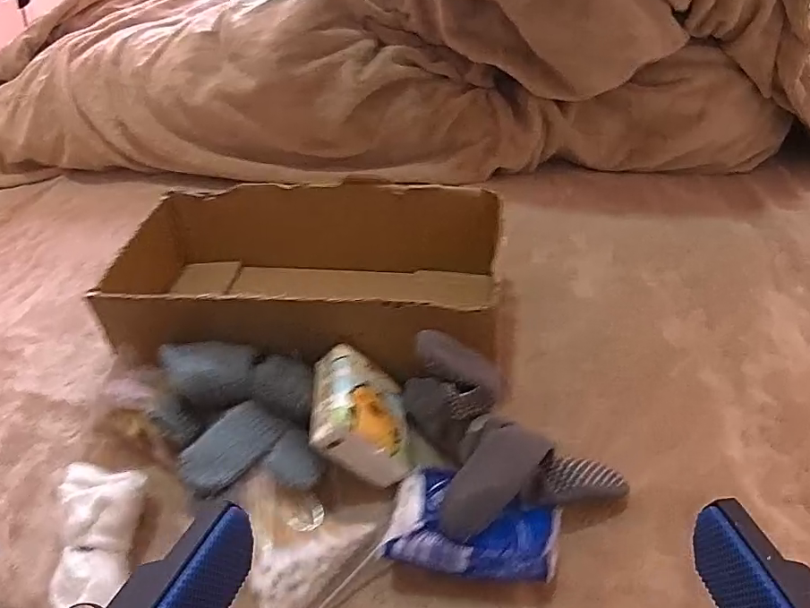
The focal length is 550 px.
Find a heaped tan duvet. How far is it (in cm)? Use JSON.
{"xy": [481, 25], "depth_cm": 44.1}
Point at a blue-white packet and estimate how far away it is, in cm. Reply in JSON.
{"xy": [487, 542], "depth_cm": 21.7}
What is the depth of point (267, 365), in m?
0.28
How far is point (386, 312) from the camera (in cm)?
27.2
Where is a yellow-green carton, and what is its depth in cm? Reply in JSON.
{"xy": [359, 425], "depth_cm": 24.2}
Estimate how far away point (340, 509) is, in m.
0.26
